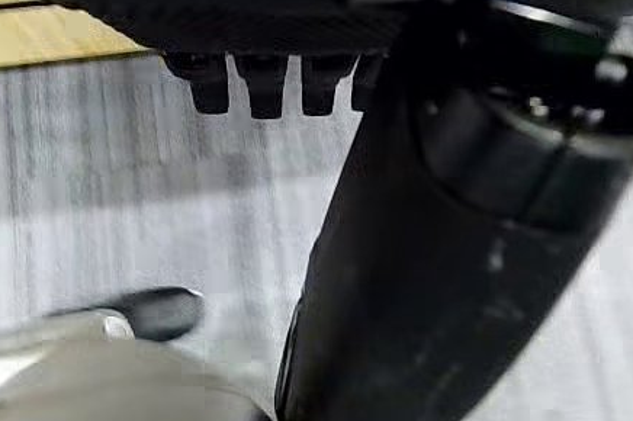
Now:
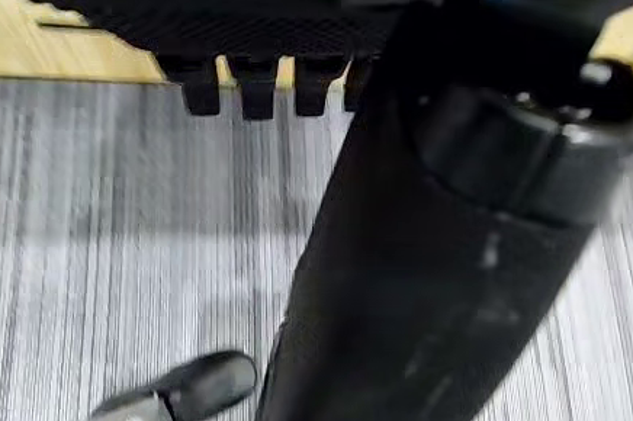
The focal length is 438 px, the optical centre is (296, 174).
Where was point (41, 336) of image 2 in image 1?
hidden
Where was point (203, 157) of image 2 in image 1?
hidden
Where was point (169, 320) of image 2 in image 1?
hidden
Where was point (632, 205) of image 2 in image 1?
out of view
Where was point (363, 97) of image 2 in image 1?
on the gripper
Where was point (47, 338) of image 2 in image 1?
hidden
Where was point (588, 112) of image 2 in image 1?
on the gripper
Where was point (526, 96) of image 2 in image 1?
on the gripper
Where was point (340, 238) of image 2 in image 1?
on the gripper
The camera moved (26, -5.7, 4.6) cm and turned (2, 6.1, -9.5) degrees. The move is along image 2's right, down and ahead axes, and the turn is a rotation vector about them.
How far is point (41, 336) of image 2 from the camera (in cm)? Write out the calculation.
Match in image 1: hidden, so can't triangulate
Depth by eye ≈ 55.6 cm
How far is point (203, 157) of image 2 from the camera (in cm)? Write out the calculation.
Match in image 1: hidden, so can't triangulate
Depth by eye ≈ 64.6 cm
